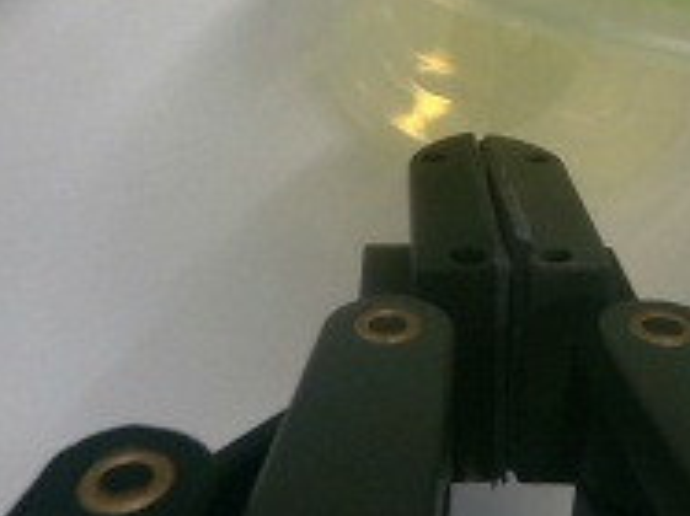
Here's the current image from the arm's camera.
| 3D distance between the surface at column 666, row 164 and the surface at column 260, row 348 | 7 centimeters |
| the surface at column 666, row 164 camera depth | 13 centimeters |
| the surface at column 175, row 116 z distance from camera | 13 centimeters |
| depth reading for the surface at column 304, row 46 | 13 centimeters |
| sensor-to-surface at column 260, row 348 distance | 11 centimeters |
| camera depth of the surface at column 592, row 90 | 13 centimeters |
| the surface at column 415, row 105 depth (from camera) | 12 centimeters |
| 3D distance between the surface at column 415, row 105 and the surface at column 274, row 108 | 2 centimeters |
